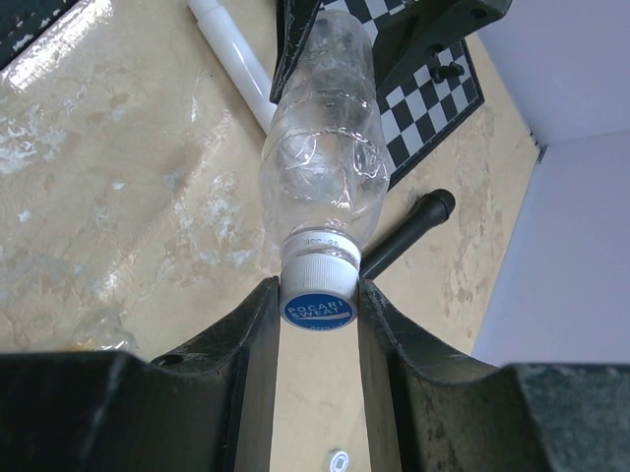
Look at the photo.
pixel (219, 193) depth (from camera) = 15.1 inches
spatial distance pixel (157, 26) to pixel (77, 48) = 2.9 inches
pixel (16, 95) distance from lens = 11.2 inches
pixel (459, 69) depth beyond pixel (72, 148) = 9.3 inches
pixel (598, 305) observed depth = 23.9 inches
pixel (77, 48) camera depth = 12.1 inches
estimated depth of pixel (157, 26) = 13.6 inches
